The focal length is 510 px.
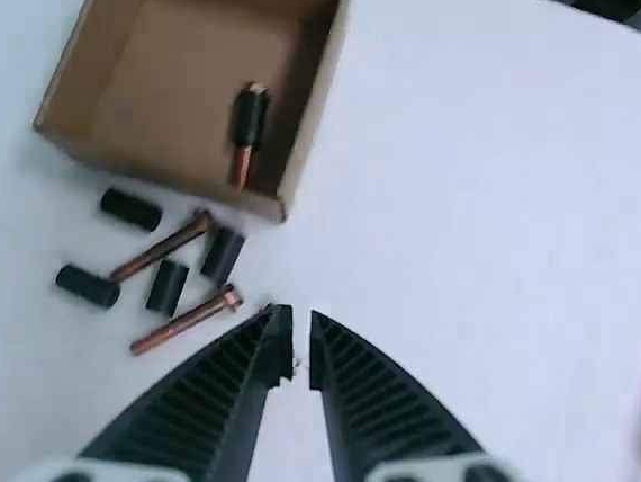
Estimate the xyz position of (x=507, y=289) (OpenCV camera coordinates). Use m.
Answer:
(0.120, 0.031, 0.323)

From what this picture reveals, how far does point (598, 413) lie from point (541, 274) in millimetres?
91

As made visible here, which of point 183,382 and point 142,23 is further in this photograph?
point 142,23

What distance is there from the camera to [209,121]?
344mm

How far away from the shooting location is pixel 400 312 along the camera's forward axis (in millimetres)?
317

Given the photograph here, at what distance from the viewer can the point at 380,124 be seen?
350mm

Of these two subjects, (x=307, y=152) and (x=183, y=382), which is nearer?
(x=183, y=382)

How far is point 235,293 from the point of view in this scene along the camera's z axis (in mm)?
304

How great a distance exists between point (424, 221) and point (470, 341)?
82 mm

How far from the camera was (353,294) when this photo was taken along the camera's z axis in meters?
0.318

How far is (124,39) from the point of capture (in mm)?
356

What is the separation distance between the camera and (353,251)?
1.069 ft

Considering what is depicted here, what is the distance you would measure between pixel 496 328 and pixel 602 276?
80mm

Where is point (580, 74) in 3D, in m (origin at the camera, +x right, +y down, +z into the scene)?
(0.185, -0.118, 0.364)

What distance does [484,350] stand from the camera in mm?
313

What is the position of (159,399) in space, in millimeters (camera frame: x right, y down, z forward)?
(-31, 31, 98)

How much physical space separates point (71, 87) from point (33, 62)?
0.192 ft

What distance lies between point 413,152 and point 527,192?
81mm

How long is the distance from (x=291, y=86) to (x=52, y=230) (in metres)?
0.182

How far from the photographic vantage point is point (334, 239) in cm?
32.8
